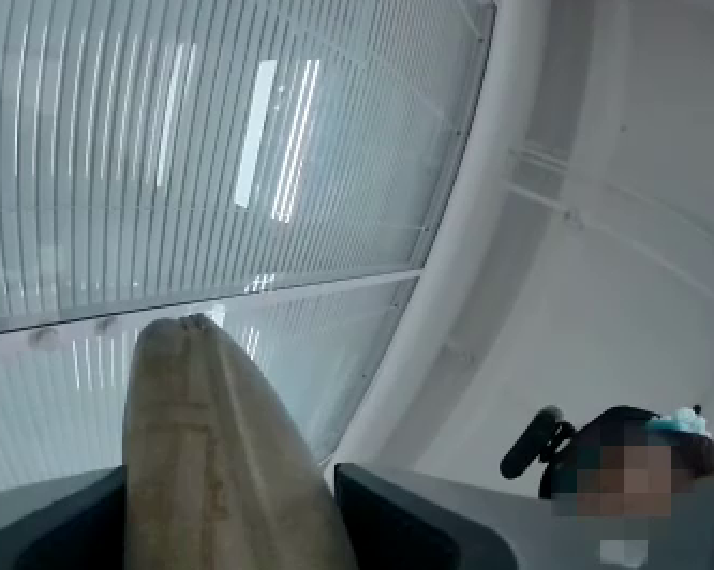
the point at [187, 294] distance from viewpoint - 48.5 cm.
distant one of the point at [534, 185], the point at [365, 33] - The point at [534, 185].
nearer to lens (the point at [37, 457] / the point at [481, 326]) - The point at [37, 457].
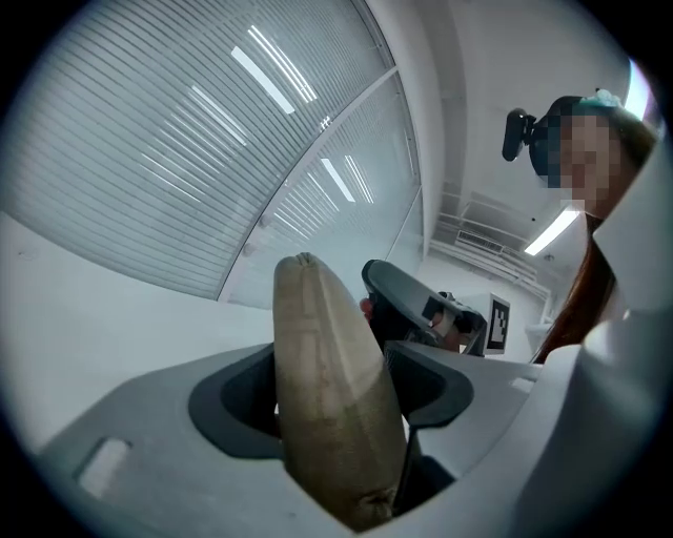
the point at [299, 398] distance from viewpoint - 6.3 cm.
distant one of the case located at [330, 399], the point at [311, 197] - The point at [311, 197].
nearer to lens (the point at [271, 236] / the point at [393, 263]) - The point at [271, 236].
